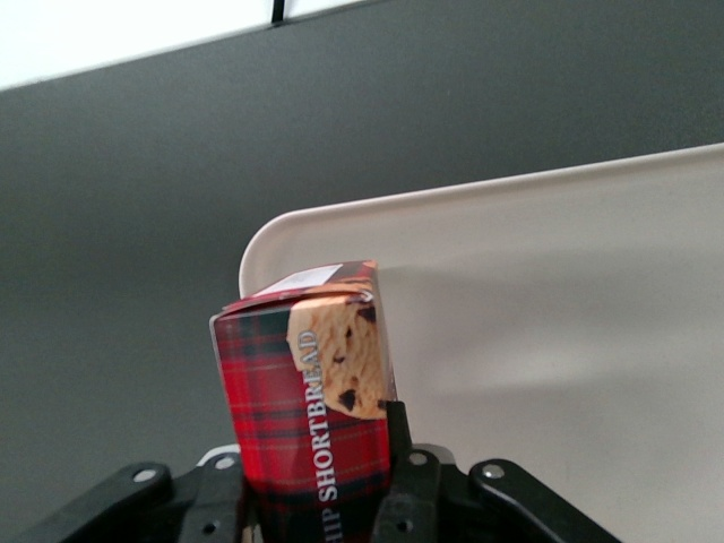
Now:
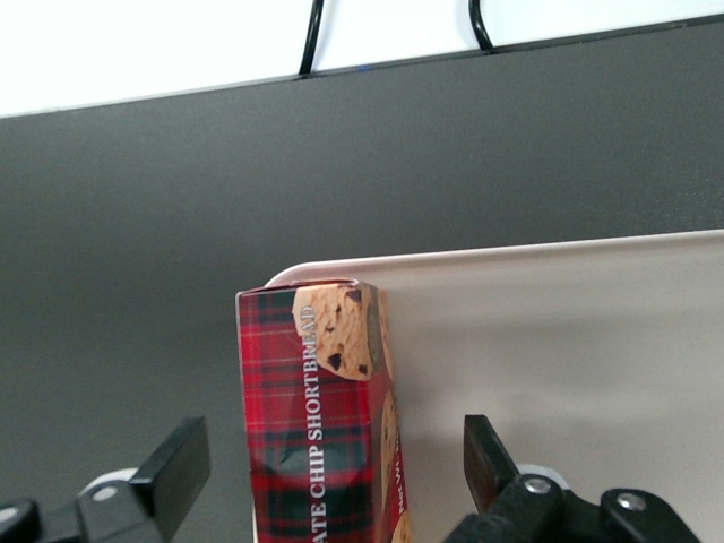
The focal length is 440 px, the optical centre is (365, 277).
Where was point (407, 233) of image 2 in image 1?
[389, 176]
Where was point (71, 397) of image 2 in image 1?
[87, 356]
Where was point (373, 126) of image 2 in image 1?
[349, 70]
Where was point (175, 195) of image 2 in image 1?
[162, 156]
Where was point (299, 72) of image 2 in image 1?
[271, 21]
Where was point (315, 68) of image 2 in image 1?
[287, 14]
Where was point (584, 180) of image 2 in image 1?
[564, 107]
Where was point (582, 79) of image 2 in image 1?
[560, 0]
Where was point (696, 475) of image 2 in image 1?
[678, 389]
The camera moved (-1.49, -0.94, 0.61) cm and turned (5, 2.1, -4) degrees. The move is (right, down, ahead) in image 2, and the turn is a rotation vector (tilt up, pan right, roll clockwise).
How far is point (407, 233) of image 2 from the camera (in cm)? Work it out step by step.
Match in image 1: (389, 176)
Lens distortion: small
Corrected for the turn = (389, 176) rotated by (-5, -2.1, 4) degrees = (378, 217)
Disparity in x = 378 - 407 = -29 px
Pixels from centre = 378 - 365 = 13 px
Depth = (focal length * move right - pixels from centre * move ahead) / disparity = (440 * (-1.49) - 13 * 0.61) / (-29) = (-655.6 - 7.93) / (-29) = -663.53 / (-29) = 22.9 cm
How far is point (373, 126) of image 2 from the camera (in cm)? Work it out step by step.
Match in image 1: (349, 70)
Lens distortion: small
Corrected for the turn = (349, 70) rotated by (-5, -2.1, 4) degrees = (346, 114)
Disparity in x = 346 - 373 = -27 px
Pixels from centre = 346 - 365 = -19 px
Depth = (focal length * move right - pixels from centre * move ahead) / disparity = (440 * (-1.49) - (-19) * 0.61) / (-27) = (-655.6 - (-11.59)) / (-27) = -644.01 / (-27) = 23.9 cm
